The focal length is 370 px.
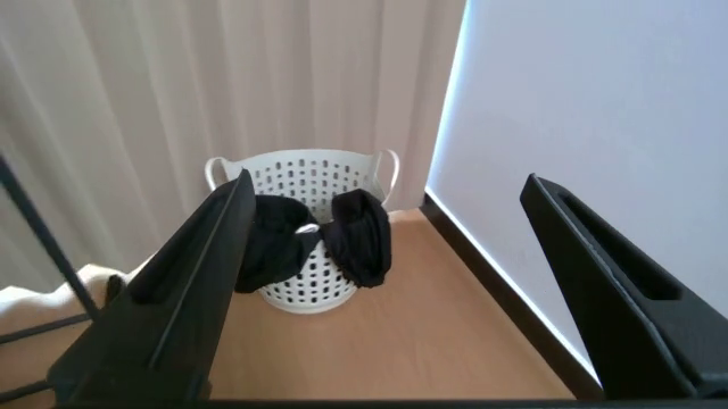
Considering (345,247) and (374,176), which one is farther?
(374,176)

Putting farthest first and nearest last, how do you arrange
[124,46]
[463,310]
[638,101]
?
1. [463,310]
2. [124,46]
3. [638,101]

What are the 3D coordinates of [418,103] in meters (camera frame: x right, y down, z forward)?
(0.166, -0.299, 1.094)

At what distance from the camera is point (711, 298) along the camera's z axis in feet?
1.940

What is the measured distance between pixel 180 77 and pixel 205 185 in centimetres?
30.1

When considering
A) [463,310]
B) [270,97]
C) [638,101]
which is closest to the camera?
[638,101]

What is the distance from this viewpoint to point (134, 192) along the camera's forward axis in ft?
3.211

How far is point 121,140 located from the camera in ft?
2.922

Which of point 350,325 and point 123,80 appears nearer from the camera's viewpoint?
point 123,80

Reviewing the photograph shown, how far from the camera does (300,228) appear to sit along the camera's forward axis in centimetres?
75.5

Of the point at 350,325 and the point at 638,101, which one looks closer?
the point at 638,101

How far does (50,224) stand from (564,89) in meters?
1.259

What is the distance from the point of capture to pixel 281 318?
1007mm

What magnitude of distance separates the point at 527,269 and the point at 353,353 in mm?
503

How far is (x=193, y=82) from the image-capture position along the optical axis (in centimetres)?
84.8

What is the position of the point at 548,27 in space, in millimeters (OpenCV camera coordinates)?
(391, -371, 764)

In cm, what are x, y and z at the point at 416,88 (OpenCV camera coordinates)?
(15.8, -33.6, 105.9)

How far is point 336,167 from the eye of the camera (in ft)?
3.623

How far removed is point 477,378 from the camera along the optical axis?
0.902 meters

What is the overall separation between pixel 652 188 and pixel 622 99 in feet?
0.543

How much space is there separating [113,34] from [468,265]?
3.629ft

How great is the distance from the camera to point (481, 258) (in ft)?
3.716

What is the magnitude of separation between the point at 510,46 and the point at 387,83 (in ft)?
1.040
